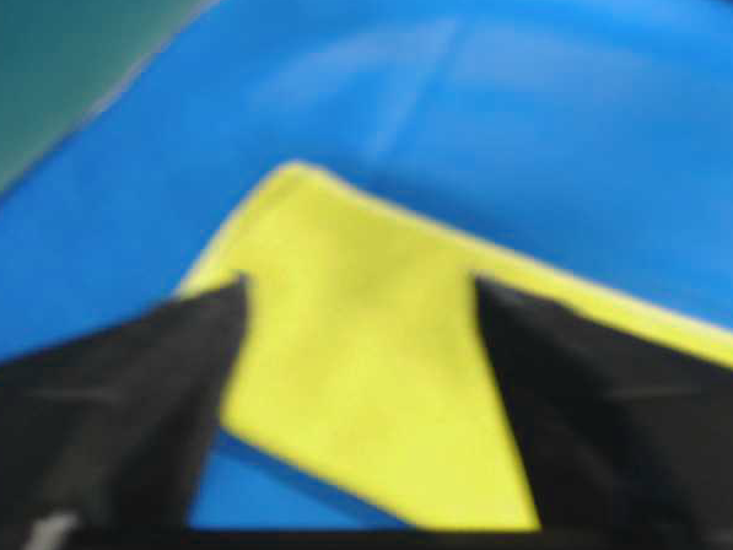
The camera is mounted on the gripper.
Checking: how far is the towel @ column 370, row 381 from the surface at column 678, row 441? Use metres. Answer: That's roughly 0.253 metres.
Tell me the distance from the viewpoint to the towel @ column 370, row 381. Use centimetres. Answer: The towel @ column 370, row 381 sits about 33.9 centimetres away.
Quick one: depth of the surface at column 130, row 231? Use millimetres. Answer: It's about 378 millimetres away.
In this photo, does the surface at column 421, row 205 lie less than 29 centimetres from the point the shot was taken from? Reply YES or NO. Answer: NO
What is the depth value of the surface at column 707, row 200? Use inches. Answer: 17.1 inches, roughly.
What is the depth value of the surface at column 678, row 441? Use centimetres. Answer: Roughly 8.9 centimetres from the viewpoint.
